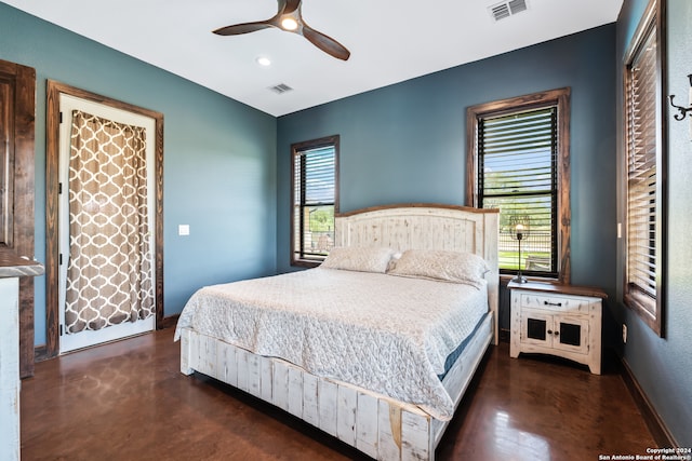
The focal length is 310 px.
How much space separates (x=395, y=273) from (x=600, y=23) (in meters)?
2.81

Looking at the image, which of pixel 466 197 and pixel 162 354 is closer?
pixel 162 354

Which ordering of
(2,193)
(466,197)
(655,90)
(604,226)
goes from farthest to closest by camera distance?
(466,197)
(604,226)
(2,193)
(655,90)

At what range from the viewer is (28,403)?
2.00m

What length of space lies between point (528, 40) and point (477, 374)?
3.01m

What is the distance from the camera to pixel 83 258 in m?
2.86

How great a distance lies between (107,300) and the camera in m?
3.01

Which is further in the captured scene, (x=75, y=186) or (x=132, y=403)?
(x=75, y=186)

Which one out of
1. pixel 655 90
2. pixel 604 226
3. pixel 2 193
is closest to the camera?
pixel 655 90

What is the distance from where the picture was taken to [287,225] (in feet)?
15.9

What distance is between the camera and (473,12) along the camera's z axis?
99.7 inches

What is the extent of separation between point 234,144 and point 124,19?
5.78ft

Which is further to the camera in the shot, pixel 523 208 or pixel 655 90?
pixel 523 208

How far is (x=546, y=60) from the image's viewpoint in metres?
2.95

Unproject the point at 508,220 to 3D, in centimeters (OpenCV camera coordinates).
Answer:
(165, -10, 319)

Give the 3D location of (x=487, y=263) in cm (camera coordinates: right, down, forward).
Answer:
(137, 33, 304)

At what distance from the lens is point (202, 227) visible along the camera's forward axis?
3895 mm

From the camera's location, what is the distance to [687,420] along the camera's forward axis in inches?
53.2

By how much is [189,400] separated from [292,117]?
155 inches

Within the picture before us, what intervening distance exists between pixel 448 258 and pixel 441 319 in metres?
1.31

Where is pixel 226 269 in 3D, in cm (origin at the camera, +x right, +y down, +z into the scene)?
(-160, 52, 420)

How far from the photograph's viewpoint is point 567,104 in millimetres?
2848

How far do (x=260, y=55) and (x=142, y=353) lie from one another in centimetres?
306
